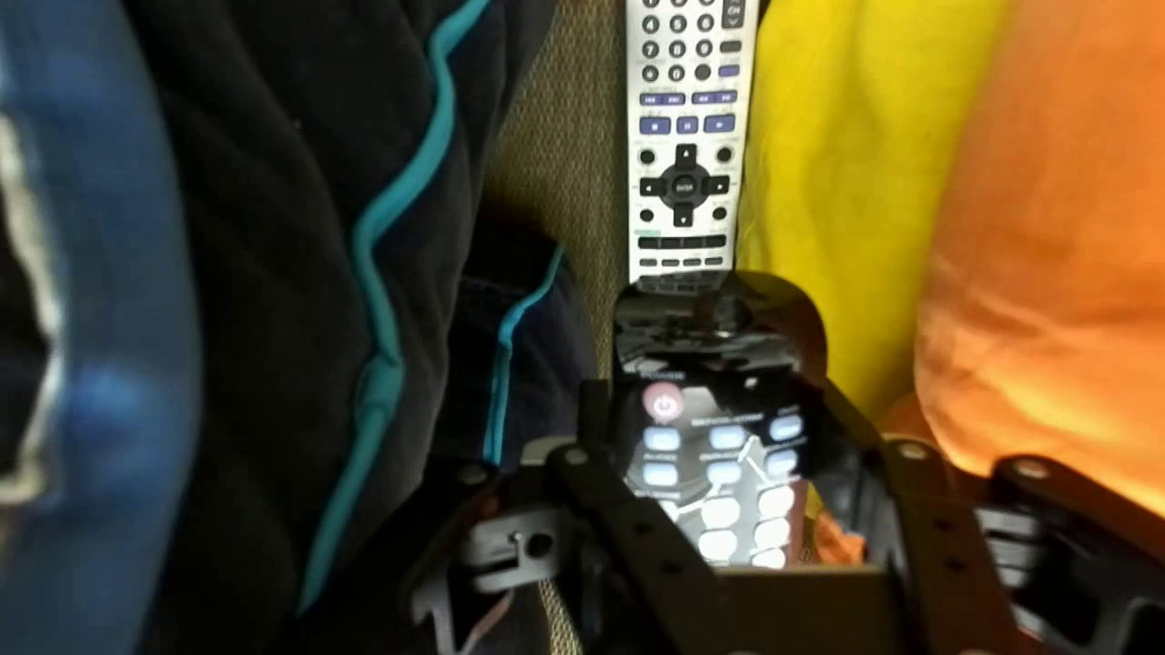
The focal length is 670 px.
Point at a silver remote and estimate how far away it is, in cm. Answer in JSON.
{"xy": [687, 136], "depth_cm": 27.7}
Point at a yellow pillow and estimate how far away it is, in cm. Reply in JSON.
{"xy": [842, 182], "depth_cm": 24.1}
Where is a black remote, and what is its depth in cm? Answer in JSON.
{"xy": [705, 387], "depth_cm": 14.4}
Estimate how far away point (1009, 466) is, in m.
0.118
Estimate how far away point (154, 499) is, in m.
0.074
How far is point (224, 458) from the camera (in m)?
0.089
